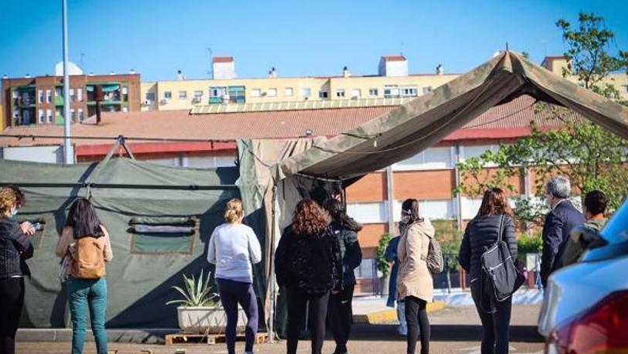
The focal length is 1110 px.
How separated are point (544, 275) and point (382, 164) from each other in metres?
9.40

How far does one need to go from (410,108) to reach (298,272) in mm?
4467

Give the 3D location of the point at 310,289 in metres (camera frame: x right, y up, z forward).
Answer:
(-0.04, -1.13, 11.19)

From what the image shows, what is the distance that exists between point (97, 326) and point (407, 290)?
3178 mm

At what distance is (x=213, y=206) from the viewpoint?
18.0 m

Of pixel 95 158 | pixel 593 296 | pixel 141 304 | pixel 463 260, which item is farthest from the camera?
pixel 95 158

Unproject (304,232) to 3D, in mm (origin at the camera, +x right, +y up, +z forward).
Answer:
(-93, -553, 11218)

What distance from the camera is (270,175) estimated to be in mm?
16126

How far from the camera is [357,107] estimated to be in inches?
2539

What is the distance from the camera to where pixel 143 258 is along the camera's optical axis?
18095mm

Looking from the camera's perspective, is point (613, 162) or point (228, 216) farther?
point (613, 162)

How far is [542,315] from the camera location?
3.36 meters

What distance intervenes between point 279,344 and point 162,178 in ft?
12.9

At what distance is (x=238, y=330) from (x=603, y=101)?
627 centimetres

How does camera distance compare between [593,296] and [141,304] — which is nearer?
[593,296]

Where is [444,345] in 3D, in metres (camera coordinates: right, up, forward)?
(1.83, -2.36, 15.62)

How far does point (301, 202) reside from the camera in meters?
11.4

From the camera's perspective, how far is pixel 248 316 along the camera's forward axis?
12616 mm

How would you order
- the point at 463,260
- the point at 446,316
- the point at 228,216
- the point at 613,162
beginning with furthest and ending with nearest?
the point at 613,162 > the point at 446,316 > the point at 228,216 > the point at 463,260

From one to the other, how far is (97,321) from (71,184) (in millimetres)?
7529

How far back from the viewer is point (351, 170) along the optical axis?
19187 mm

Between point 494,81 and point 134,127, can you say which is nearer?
point 494,81

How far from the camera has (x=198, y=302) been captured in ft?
55.7
